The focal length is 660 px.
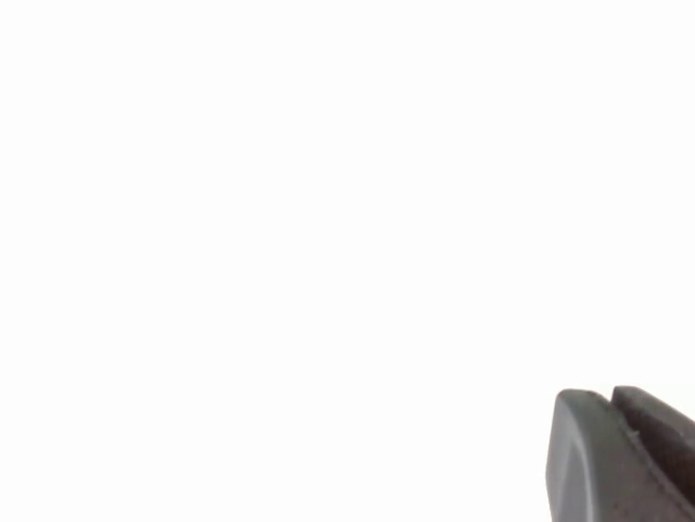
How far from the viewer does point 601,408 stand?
103mm

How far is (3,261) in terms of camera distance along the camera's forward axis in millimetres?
502

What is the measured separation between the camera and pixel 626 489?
0.08 m

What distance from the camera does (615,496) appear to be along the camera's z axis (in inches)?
3.05

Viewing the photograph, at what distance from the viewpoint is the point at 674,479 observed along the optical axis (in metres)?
0.09
